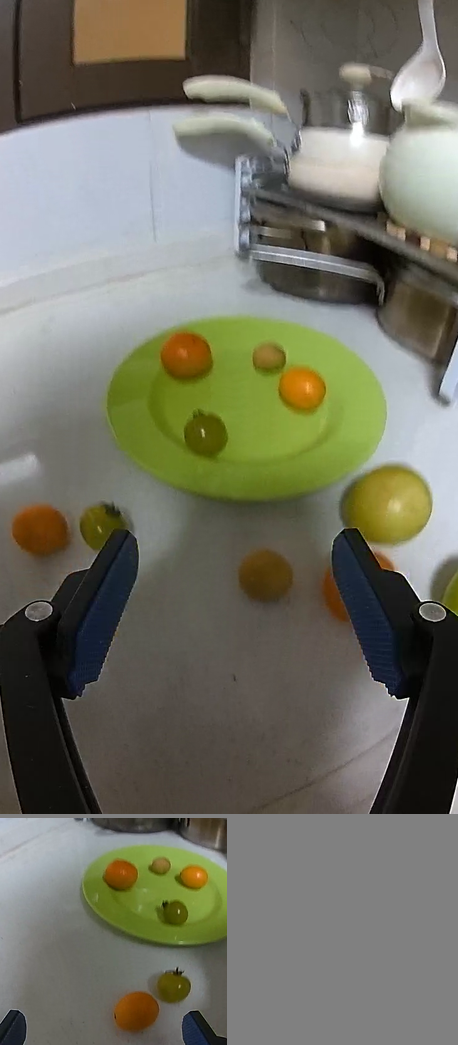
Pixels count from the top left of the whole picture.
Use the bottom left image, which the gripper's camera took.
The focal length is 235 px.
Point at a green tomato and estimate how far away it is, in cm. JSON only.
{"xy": [173, 985], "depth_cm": 18.9}
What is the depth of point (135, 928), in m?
0.241
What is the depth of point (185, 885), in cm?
31.2
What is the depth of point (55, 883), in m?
0.331
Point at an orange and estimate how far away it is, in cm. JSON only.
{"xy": [136, 1010], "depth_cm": 17.3}
